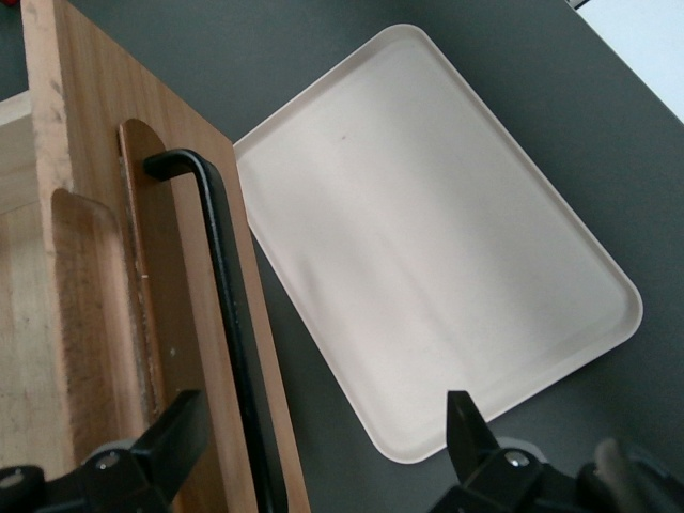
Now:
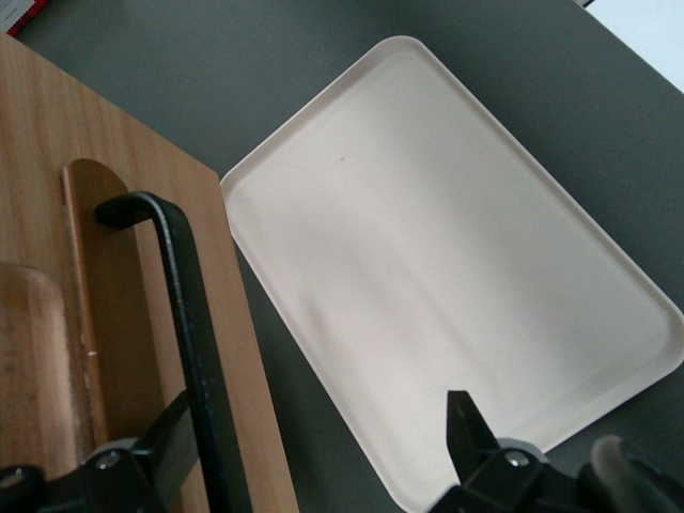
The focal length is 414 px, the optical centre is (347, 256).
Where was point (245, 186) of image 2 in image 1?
[250, 157]
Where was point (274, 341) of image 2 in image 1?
[271, 303]
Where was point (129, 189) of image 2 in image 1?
[166, 148]
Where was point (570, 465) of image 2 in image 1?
[533, 420]
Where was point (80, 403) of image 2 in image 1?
[136, 313]
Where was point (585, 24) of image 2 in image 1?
[575, 24]
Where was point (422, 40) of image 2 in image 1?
[425, 29]
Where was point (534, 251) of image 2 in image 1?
[514, 231]
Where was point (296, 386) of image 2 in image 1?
[290, 345]
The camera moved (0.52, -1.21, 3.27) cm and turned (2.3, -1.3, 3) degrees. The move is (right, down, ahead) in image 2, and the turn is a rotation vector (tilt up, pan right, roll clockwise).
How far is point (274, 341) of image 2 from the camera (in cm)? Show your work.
In image 1: (271, 303)
Lens distortion: small
Without the rotation = (271, 303) rotated by (-2.3, 1.3, -3) degrees = (283, 323)
Shift in y = 323 − 341 = -18 px
Pixels from centre = 323 − 256 = 67 px
Depth = (focal length × move down − pixels from centre × move ahead) ÷ shift = (414 × (-1.21) − 67 × 3.27) ÷ (-18) = (-500.94 − 219.09) ÷ (-18) = -720.03 ÷ (-18) = 40.0 cm
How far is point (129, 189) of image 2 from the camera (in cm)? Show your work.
In image 1: (166, 148)
Lens distortion: small
Without the rotation = (166, 148) rotated by (-2.3, 1.3, -3) degrees = (174, 176)
Shift in x = 174 − 129 = 45 px
Pixels from centre = 174 − 347 = -173 px
Depth = (focal length × move right − pixels from centre × move ahead) ÷ shift = (414 × 0.52 − (-173) × 3.27) ÷ 45 = (215.28 − (-565.71)) ÷ 45 = 780.99 ÷ 45 = 17.4 cm
